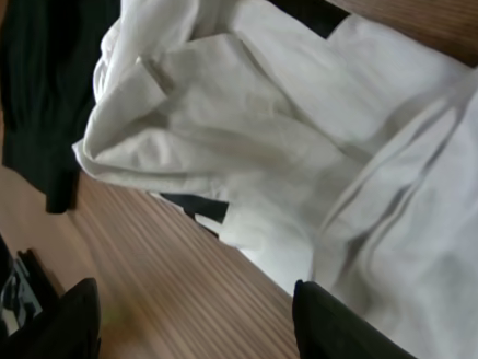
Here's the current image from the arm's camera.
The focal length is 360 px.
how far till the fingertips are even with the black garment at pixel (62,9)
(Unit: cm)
About 34.1 centimeters, forward only.
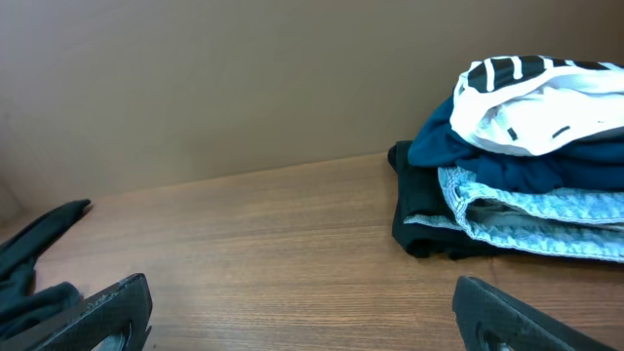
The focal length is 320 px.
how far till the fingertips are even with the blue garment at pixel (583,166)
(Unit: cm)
About 21.6 centimeters, forward only.
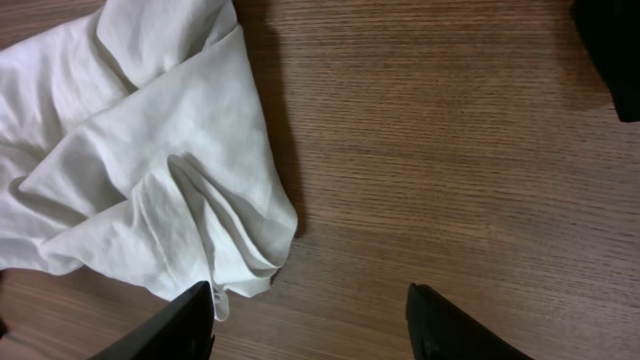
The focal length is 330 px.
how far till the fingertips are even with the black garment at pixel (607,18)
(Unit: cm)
About 7.5 centimeters, forward only.
